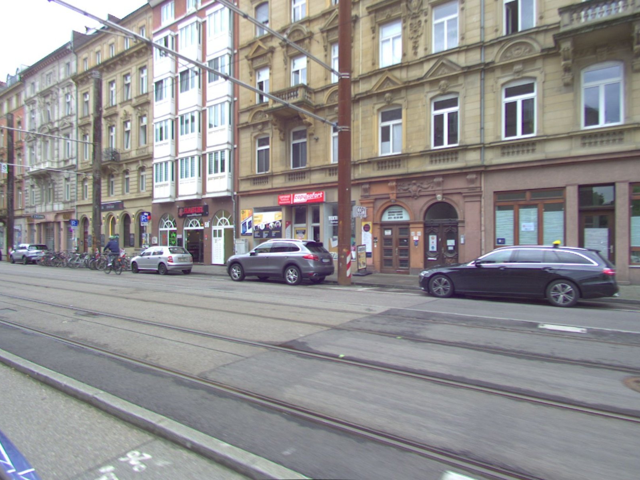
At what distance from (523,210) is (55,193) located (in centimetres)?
3957

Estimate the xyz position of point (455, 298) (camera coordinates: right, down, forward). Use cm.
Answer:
(381, 161, 1137)

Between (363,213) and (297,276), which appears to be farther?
(363,213)

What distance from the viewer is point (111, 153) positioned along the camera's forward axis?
32.5m

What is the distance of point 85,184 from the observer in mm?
34735

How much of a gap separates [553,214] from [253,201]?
48.5ft

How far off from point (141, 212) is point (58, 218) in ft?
45.5

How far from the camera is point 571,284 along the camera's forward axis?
9670 millimetres

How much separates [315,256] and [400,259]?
4.83 meters

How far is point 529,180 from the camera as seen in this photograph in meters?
14.9

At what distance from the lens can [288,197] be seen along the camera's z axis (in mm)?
21069

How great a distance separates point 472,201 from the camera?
15.9 m

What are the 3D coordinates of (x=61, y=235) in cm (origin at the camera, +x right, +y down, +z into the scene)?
(-2416, -46, 3670)

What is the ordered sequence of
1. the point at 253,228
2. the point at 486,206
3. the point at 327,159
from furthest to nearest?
1. the point at 253,228
2. the point at 327,159
3. the point at 486,206

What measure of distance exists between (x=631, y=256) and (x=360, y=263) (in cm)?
953

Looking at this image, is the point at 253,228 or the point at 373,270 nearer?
the point at 373,270

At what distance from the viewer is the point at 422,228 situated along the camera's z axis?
56.1 feet

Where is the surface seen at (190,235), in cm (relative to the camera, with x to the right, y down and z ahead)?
(-1004, -33, 3057)

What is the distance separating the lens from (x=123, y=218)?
3099 centimetres

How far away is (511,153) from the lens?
15260 millimetres

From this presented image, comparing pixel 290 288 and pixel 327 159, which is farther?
pixel 327 159

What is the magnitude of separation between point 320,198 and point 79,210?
25899 millimetres

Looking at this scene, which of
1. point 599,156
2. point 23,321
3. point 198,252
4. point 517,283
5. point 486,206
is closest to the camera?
point 23,321
